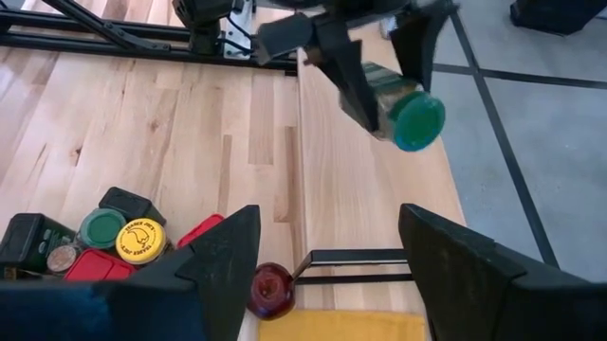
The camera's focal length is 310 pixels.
The distance from the camera to the jar @ x=398, y=104 comes out to 22.8 cm.
The in-plane displacement between the gripper axis and the jar @ x=398, y=104 amounts to 6.1 cm right and 2.1 cm up.
